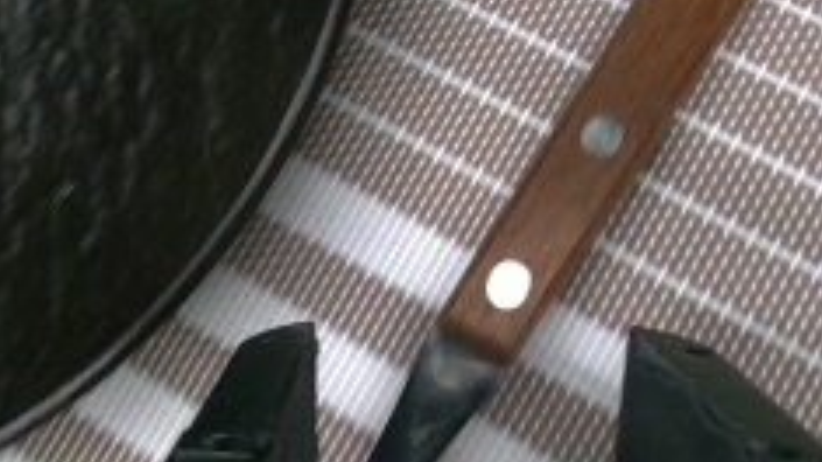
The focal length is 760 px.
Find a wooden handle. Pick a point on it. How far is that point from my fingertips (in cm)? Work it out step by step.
Where the fingertips would meet: at (454, 369), depth ~ 11.2 cm
Wooden handle: at (610, 134), depth ~ 12.0 cm
Forward = object depth - fingertip depth = 12.0 - 11.2 = 0.8 cm
Right of the fingertips ~ 2.5 cm
Down from the fingertips ~ -3.6 cm
Distance = sqrt(forward**2 + right**2 + down**2) = sqrt(0.8**2 + 2.5**2 + (-3.6)**2) = 4.5 cm
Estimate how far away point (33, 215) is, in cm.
12.4
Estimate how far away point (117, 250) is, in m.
0.115
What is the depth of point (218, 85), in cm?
11.8
